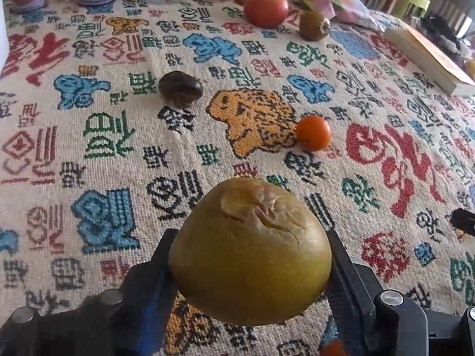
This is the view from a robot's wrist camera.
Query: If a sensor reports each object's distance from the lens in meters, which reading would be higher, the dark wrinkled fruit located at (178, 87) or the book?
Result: The book.
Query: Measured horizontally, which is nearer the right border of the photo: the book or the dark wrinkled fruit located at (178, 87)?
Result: The book.
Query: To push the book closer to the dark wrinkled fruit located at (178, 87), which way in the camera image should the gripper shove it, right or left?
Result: Left.
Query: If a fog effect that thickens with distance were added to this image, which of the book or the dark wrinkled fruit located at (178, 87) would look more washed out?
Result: The book.
